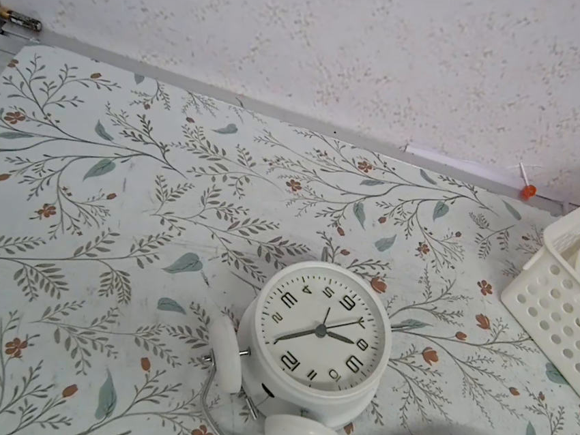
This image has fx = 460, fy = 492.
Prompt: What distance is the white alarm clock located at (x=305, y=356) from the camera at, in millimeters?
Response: 312

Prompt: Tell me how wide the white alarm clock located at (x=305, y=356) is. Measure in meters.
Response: 0.117

